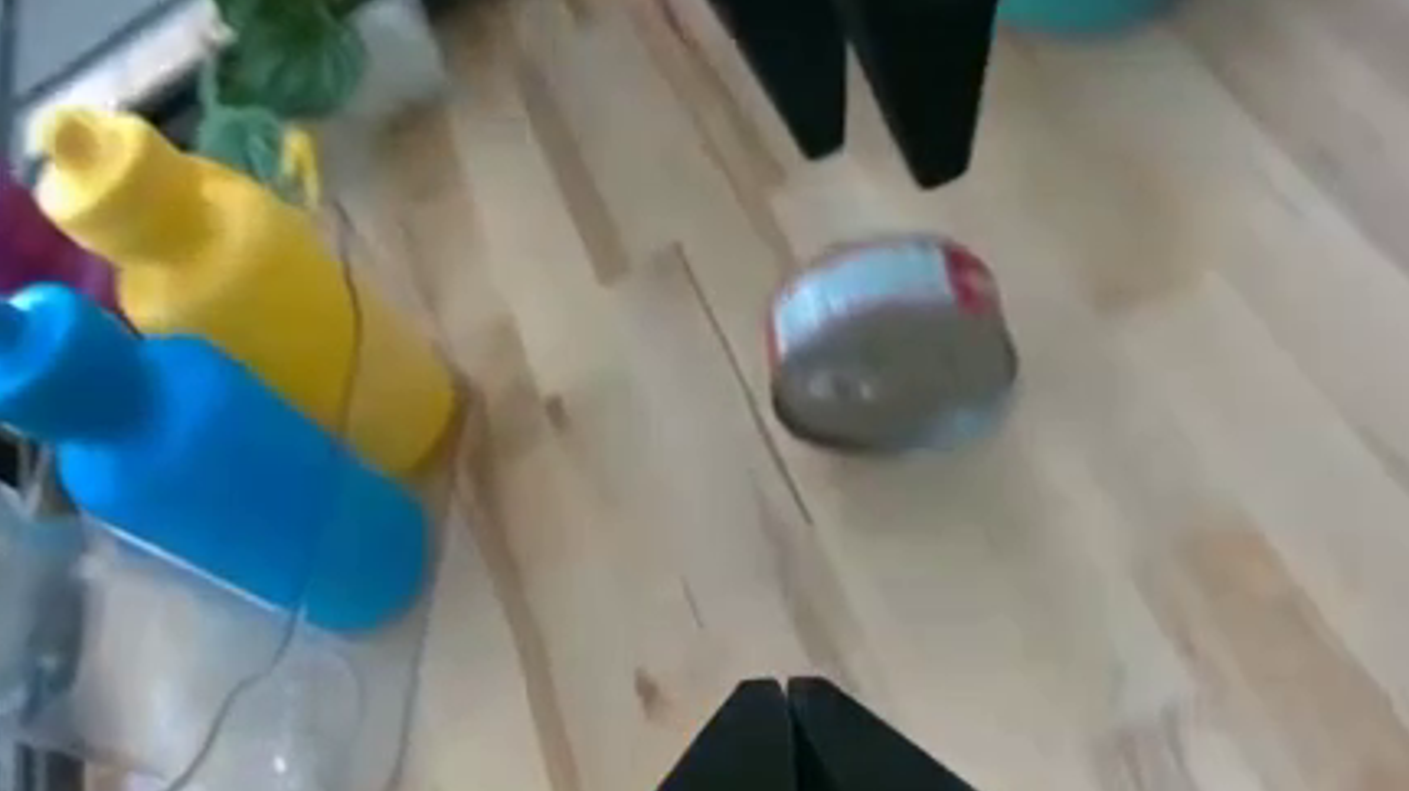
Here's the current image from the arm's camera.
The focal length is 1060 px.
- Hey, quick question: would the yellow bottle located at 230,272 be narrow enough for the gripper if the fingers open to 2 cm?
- No.
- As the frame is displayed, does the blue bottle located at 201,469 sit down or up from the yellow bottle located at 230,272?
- Down.
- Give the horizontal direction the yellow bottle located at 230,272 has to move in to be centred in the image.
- Right.
